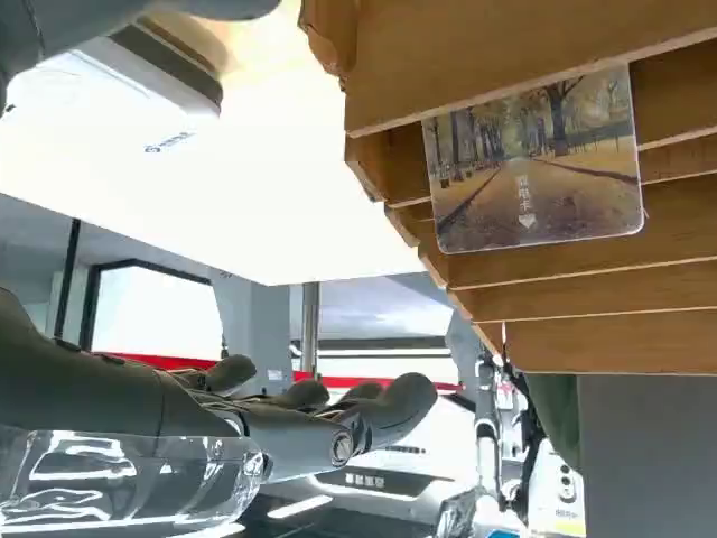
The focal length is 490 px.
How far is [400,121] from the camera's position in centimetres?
13.3

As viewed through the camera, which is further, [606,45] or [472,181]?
[472,181]

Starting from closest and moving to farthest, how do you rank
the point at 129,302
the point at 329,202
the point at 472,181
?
the point at 472,181 → the point at 329,202 → the point at 129,302

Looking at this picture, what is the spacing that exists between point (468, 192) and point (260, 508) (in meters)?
6.092

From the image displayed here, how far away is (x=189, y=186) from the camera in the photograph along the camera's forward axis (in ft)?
1.192

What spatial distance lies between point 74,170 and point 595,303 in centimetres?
34.2

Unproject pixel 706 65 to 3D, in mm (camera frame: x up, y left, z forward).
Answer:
(48, -81, 121)

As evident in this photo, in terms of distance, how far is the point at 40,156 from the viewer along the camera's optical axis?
313mm

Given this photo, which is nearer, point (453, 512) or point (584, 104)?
point (584, 104)

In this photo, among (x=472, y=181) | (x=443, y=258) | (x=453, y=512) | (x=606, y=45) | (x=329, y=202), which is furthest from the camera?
(x=453, y=512)

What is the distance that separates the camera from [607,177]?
12.7cm

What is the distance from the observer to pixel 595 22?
0.111 meters

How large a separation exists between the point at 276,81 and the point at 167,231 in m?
0.283

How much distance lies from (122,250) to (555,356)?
3290mm

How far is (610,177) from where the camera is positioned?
127 millimetres

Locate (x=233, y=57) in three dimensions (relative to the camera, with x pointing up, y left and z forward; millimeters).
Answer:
(99, 59, 223)

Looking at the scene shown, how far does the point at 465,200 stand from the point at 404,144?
34mm

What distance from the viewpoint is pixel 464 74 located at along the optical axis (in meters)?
0.125

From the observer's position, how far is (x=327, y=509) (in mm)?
5751

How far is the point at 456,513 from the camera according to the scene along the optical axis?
500.1 cm

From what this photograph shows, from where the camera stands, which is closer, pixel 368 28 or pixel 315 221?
pixel 368 28

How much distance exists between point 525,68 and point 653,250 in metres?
0.079

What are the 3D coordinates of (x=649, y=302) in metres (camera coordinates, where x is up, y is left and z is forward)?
(-0.011, -0.099, 0.175)
